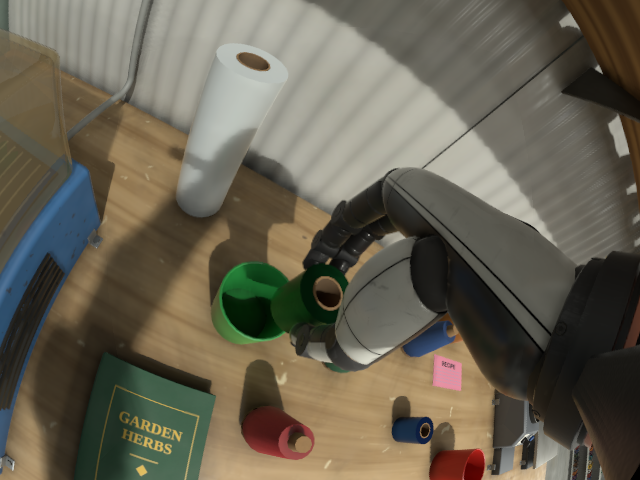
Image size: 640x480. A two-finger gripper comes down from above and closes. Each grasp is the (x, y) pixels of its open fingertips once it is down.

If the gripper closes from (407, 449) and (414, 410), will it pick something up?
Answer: Yes

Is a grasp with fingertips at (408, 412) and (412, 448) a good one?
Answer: Yes

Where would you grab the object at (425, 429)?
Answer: [[409, 448], [414, 411]]

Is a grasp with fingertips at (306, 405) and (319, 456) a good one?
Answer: No

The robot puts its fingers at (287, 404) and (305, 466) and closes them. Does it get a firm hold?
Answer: Yes

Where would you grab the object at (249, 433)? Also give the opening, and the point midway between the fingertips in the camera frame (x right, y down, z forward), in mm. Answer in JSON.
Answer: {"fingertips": [[283, 409], [291, 466]], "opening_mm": 73, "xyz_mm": [-36, 223, 247]}

